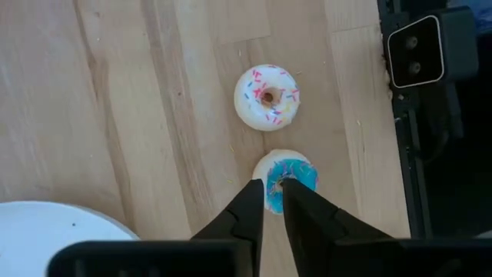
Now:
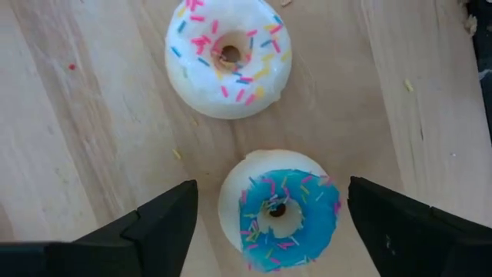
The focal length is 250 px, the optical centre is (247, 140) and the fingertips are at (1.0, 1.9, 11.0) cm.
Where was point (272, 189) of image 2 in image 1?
[285, 169]
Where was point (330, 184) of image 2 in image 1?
[314, 168]
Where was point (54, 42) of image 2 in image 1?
[171, 79]
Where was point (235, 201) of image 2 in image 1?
[265, 174]
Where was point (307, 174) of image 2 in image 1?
[303, 162]
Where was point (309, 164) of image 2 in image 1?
[303, 158]
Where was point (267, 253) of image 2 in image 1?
[279, 202]
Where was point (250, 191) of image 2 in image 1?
[273, 169]
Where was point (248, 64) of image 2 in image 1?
[279, 104]
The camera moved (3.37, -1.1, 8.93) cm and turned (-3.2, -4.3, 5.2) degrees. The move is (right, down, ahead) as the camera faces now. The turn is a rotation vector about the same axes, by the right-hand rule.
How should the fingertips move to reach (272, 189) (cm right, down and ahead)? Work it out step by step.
In image 1: (285, 169)
Lens distortion: small
With the camera's turn undone = (285, 169) rotated by (3.2, 4.3, -5.2) degrees = (306, 151)
Shift in y = 151 − 189 = -38 px
Pixels from centre = 151 − 140 = 11 px
Depth = (focal length × move down − pixels from centre × move ahead) / shift = (250 × (-1.1) − 11 × 8.93) / (-38) = (-275 − 98.23) / (-38) = -373.23 / (-38) = 9.8 cm
Right of the camera = (x − centre x) × depth / focal length = (272 − 247) × 9.8 / 250 = 1.0 cm
Down from the camera = (y − centre y) × depth / focal length = (189 − 140) × 9.8 / 250 = 1.9 cm
From the fingertips = (right, down, depth) − fingertips = (1.0, 1.9, 9.8) − (1.0, 1.9, 11.0) = (0.0, 0.0, -1.2) cm
Between the fingers? yes
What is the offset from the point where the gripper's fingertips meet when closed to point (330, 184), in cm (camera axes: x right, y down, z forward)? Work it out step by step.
In image 1: (314, 168)
Lens distortion: small
With the camera's turn undone = (314, 168) rotated by (3.2, 4.3, -5.2) degrees = (336, 147)
Shift in y = 147 − 184 = -37 px
Pixels from centre = 147 − 140 = 7 px
Depth = (focal length × move down − pixels from centre × move ahead) / shift = (250 × (-1.1) − 7 × 8.93) / (-37) = (-275 − 62.51) / (-37) = -337.51 / (-37) = 9.1 cm
Right of the camera = (x − centre x) × depth / focal length = (330 − 247) × 9.1 / 250 = 3.0 cm
Down from the camera = (y − centre y) × depth / focal length = (184 − 140) × 9.1 / 250 = 1.6 cm
From the fingertips = (right, down, depth) − fingertips = (3.0, 1.6, 9.1) − (1.0, 1.9, 11.0) = (2.0, -0.3, -1.9) cm
Between the fingers? maybe
